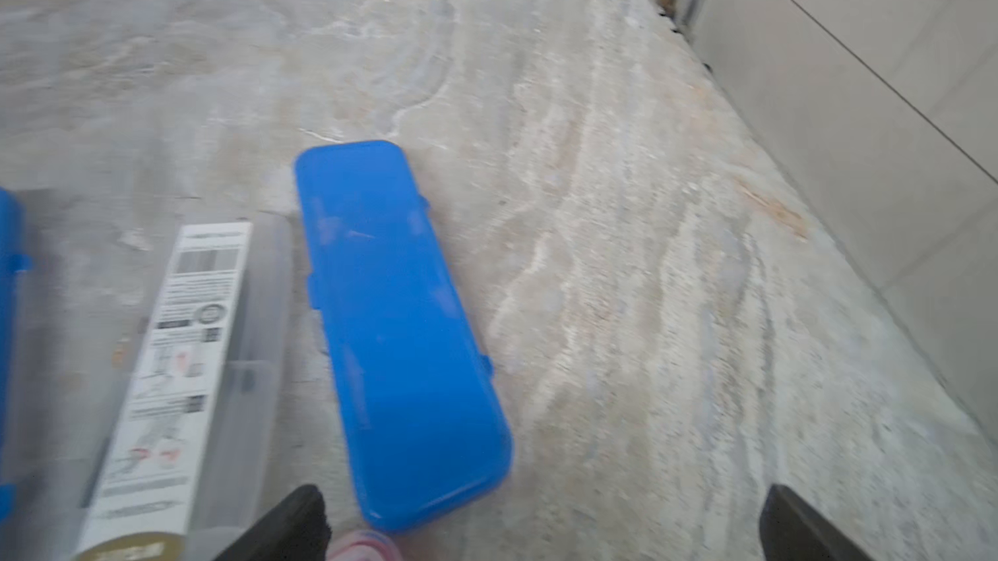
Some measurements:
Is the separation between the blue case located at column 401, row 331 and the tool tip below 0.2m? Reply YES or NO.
YES.
